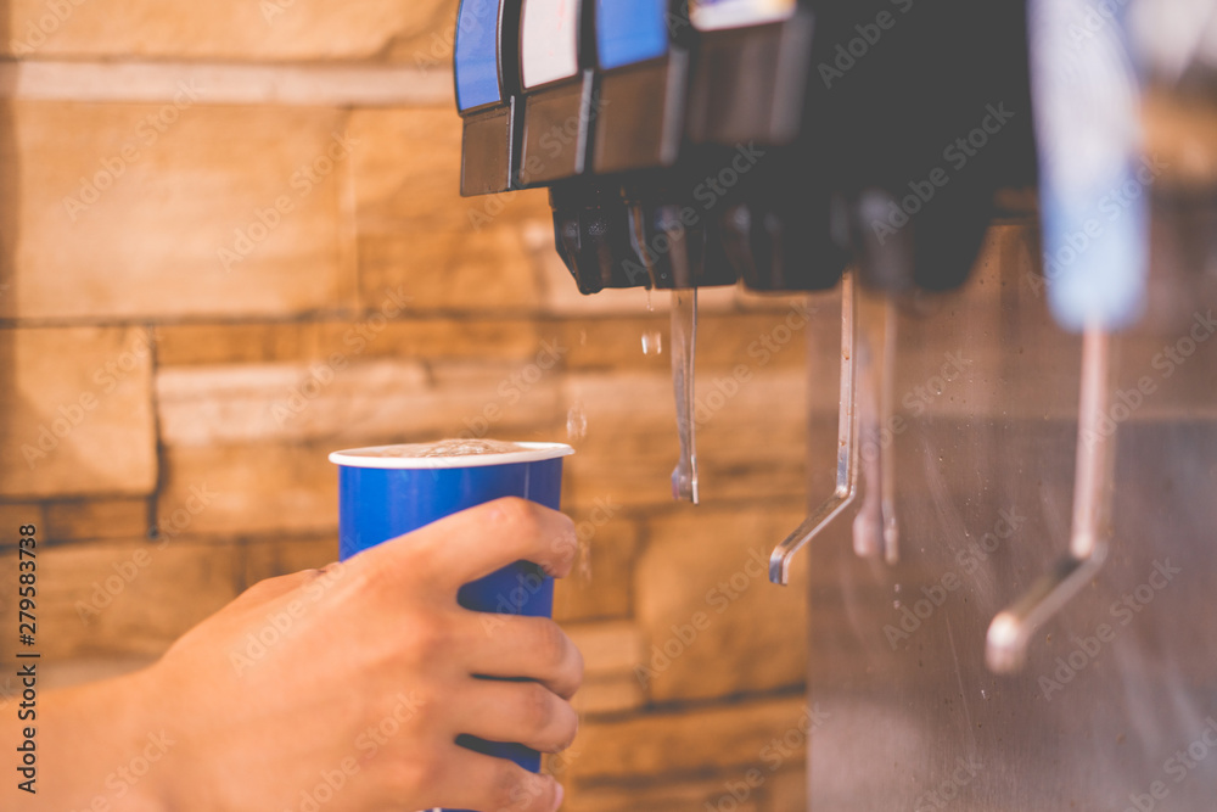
Compared with the cup rim at (447, 460), the tan stone block at (351, 402) is farther from the lens by 0.32 m.
Along the camera's viewing axis, the spot at (718, 626) is 0.92 m out.
From the lens, the spot at (48, 587) is about 0.80 m away.
The spot at (906, 690) is more remote from the camera than the spot at (758, 101) by 0.22 m.
